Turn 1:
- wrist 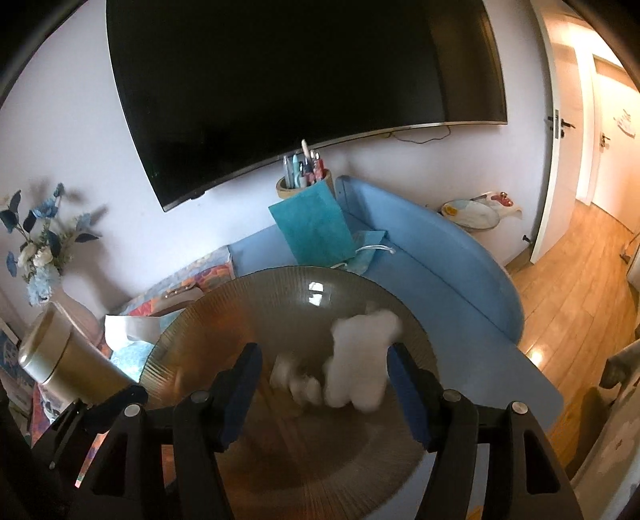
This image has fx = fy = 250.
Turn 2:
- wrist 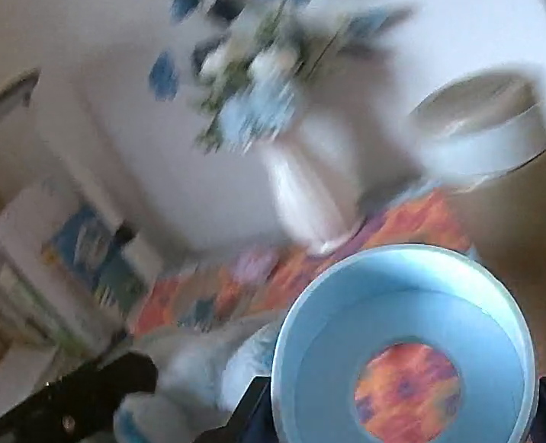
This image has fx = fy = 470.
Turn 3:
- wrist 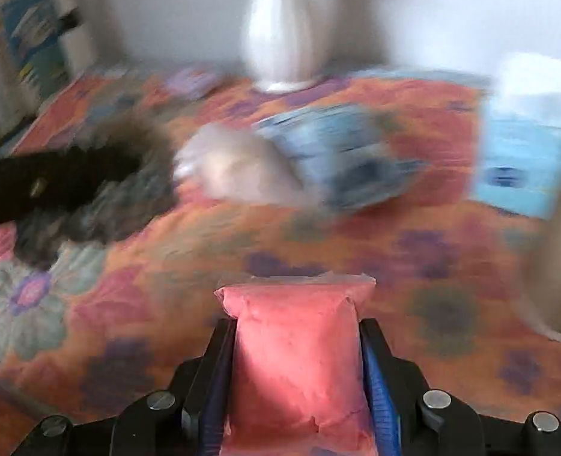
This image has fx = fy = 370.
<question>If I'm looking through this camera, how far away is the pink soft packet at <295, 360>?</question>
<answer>Approx. 9.7 cm</answer>
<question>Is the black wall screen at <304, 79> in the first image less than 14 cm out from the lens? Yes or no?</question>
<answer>No</answer>
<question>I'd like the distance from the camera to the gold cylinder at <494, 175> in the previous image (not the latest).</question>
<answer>Approx. 19.3 cm</answer>
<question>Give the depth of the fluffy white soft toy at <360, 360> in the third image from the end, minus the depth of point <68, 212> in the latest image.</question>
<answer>11.8 cm</answer>
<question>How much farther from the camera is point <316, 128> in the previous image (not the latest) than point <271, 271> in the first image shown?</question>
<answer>34.3 cm</answer>
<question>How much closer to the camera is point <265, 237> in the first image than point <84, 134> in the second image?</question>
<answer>22.5 cm</answer>
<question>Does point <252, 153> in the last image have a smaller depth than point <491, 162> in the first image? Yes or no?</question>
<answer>Yes</answer>
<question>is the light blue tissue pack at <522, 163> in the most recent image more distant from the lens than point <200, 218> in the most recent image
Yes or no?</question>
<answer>No</answer>
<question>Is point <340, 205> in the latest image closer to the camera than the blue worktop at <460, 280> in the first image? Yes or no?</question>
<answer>Yes</answer>
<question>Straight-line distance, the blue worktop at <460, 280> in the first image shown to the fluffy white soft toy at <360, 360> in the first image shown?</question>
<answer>Approx. 18.0 cm</answer>
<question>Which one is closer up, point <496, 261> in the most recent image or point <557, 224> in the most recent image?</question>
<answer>Point <557, 224> in the most recent image</answer>
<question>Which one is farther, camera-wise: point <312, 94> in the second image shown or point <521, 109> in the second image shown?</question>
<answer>Point <312, 94> in the second image shown</answer>
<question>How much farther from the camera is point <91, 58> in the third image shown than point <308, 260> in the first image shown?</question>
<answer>12.5 cm</answer>
